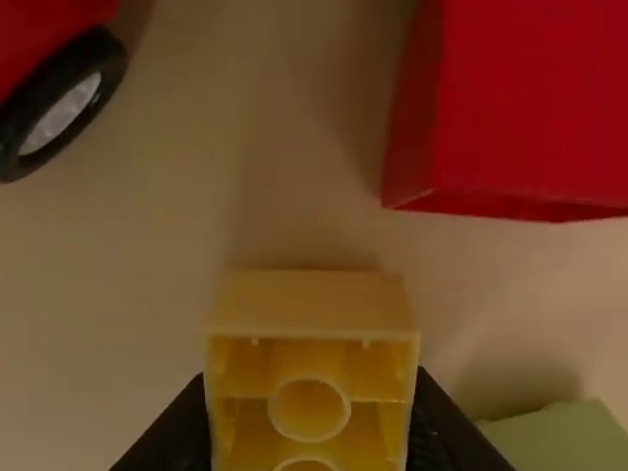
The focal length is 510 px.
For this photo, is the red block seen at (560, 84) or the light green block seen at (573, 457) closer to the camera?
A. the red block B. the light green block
A
